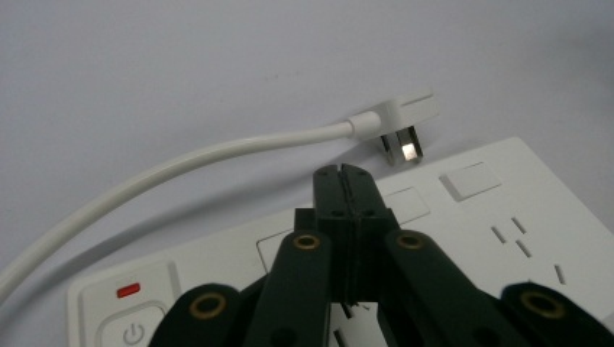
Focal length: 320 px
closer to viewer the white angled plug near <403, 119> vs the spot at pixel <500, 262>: The spot at pixel <500, 262>.
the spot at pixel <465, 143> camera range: 19.4 cm.
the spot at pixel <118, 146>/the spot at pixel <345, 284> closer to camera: The spot at pixel <345, 284>.
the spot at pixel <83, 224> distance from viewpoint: 11.5 cm.
